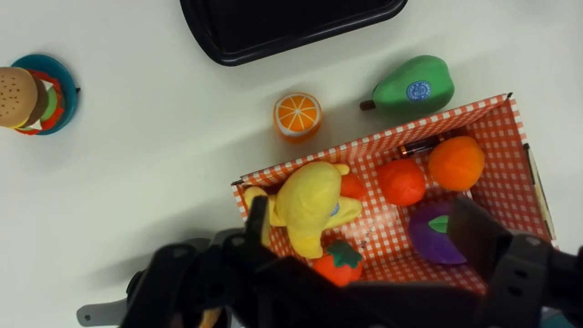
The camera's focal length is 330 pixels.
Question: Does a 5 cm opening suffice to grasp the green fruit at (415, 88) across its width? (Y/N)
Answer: N

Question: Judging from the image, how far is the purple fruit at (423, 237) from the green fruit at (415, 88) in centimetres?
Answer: 15.4

